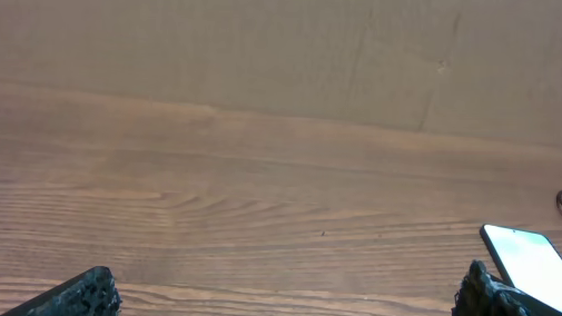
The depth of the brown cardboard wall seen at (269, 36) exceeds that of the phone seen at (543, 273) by 22 cm.
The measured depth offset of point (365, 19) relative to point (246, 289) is 26 cm.
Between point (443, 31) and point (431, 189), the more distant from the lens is point (443, 31).
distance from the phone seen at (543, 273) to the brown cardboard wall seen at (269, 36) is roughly 47 cm
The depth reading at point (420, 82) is 61 cm.
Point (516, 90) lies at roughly 63 cm from the camera.
